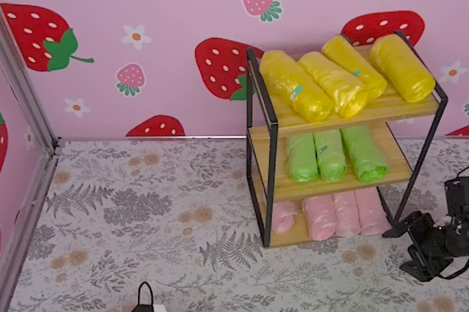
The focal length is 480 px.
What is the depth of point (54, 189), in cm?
114.1
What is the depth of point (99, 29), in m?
1.031
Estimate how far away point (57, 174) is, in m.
1.168
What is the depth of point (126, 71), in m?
1.123
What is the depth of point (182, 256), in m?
1.017
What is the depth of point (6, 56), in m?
1.034
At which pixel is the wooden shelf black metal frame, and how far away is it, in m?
(338, 179), 0.914 m
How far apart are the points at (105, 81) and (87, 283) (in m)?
0.473
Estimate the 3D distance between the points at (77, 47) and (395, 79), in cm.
68.7
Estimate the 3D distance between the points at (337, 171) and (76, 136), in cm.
71.2
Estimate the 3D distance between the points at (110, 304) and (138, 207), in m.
0.240
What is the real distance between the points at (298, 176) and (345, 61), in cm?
22.3
